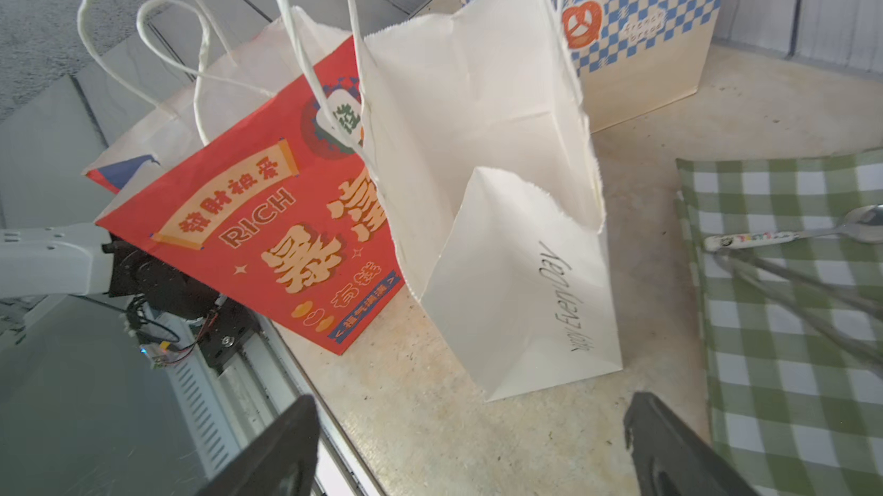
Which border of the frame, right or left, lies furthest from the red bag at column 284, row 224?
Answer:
right
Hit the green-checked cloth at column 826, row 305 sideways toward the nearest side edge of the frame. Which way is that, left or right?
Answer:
right
